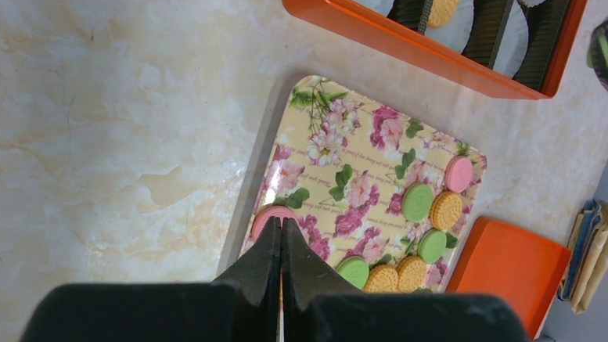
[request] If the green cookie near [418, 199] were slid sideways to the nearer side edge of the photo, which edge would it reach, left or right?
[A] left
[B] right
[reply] [B] right
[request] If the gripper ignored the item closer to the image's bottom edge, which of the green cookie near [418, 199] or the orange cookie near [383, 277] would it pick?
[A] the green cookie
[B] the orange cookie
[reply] [A] the green cookie
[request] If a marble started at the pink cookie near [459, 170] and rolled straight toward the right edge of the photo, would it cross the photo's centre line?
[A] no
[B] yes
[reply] [A] no
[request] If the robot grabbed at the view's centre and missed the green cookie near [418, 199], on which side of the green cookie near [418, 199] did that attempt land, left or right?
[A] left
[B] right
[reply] [A] left
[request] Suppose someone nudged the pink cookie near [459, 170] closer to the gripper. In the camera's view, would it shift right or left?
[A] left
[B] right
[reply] [A] left
